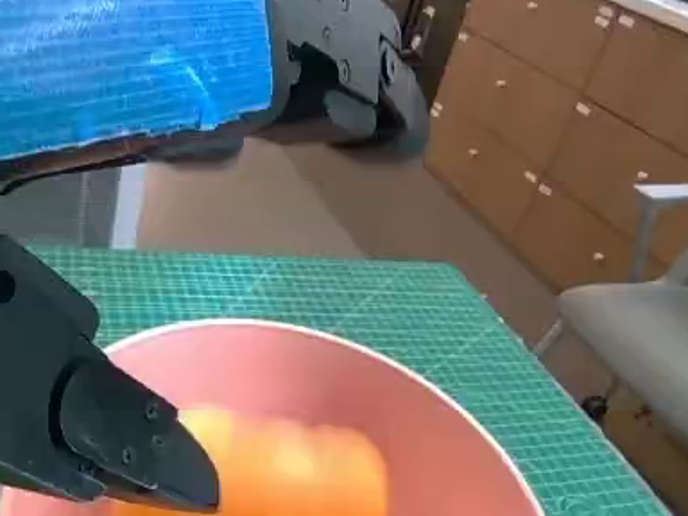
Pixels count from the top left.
[request] Please compare the spot at (x=669, y=27) and the spot at (x=642, y=350) and say which is nearer to the camera.
[A] the spot at (x=669, y=27)
[B] the spot at (x=642, y=350)
[reply] B
[request] How much further away from here is the spot at (x=574, y=163) than the spot at (x=287, y=369)?
[A] 1.80m
[B] 6.03m
[C] 3.29m
[reply] A
[request] Camera-wise, the spot at (x=491, y=249) or the spot at (x=606, y=183), which is closer?
[A] the spot at (x=491, y=249)
[B] the spot at (x=606, y=183)
[reply] B
